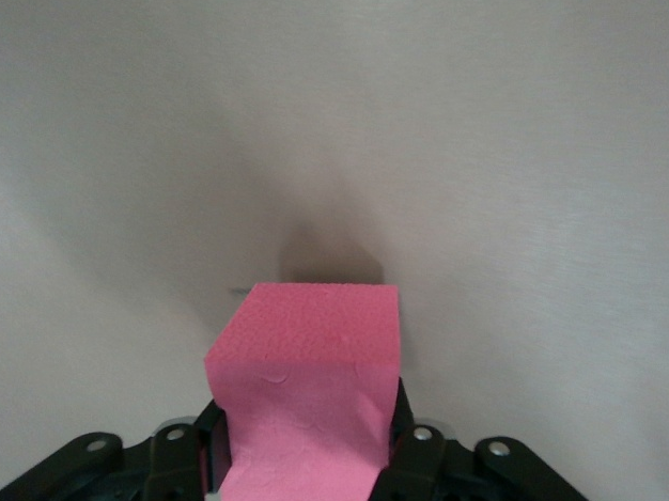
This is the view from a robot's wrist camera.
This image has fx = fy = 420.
the red block at column 306, row 395 depth (from camera): 124 millimetres.
straight-line distance the red block at column 306, row 395 to the surface at column 98, row 223: 131 millimetres.
the surface at column 373, row 455 z distance from camera: 130 millimetres.
the surface at column 21, row 22 distance to camera: 167 millimetres.
camera range to the surface at column 246, row 374: 123 millimetres.
depth at the surface at column 638, row 116: 150 millimetres.
